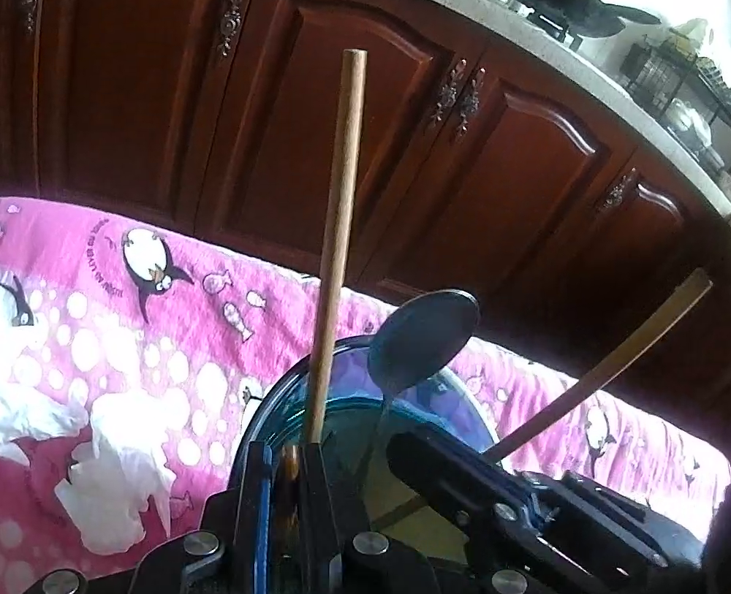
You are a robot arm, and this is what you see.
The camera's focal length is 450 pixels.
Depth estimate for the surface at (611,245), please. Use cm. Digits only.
99.5
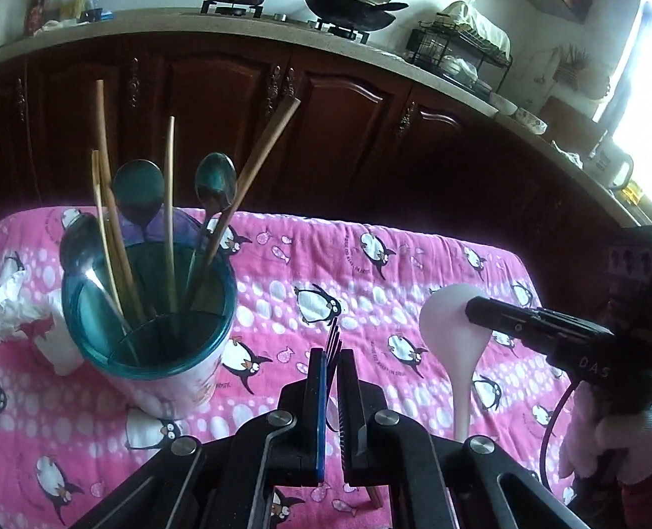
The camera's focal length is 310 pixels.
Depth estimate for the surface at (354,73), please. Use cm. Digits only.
78.6
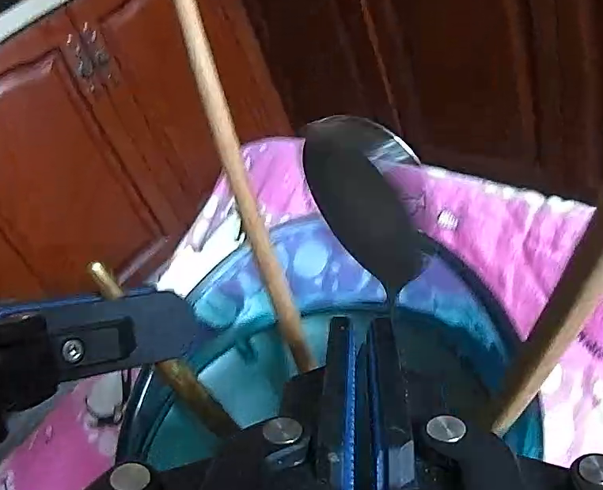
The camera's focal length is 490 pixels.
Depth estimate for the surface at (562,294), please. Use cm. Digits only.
6.8
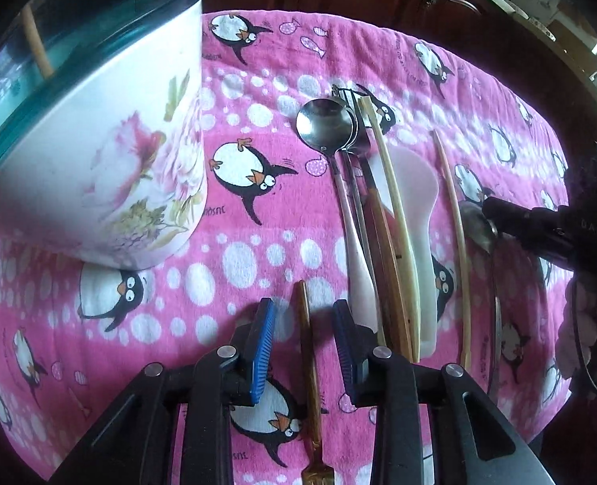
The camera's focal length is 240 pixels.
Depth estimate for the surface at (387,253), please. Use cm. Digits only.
13.5
